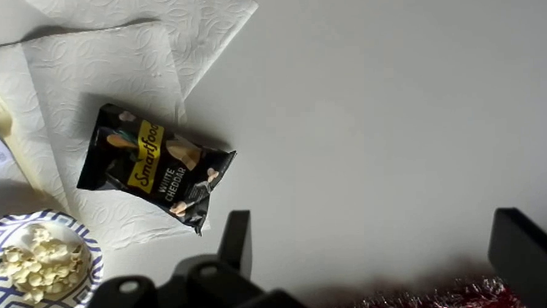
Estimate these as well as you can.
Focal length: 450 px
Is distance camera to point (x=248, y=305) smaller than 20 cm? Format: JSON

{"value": true}

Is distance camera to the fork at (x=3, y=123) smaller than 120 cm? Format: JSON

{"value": true}

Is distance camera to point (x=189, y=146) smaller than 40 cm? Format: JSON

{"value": false}

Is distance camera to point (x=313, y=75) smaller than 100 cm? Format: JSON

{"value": true}

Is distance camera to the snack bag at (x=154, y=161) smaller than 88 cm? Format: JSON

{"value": true}

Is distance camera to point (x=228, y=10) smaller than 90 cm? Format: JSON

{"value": true}

